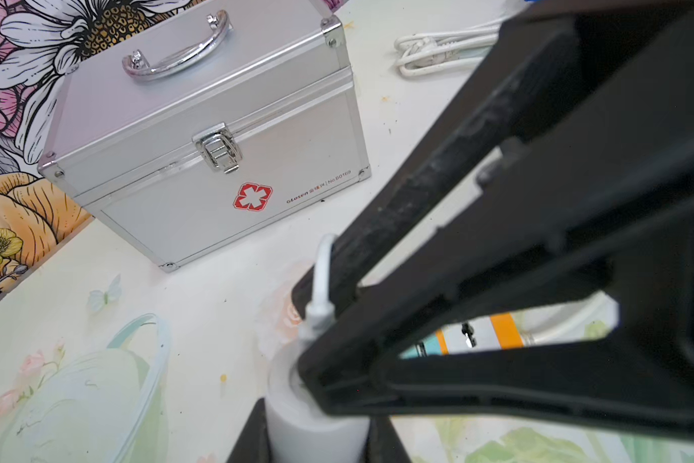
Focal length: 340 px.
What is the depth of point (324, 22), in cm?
25.6
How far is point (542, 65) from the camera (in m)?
0.071
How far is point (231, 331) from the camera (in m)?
0.325
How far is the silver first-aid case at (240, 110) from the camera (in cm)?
26.9
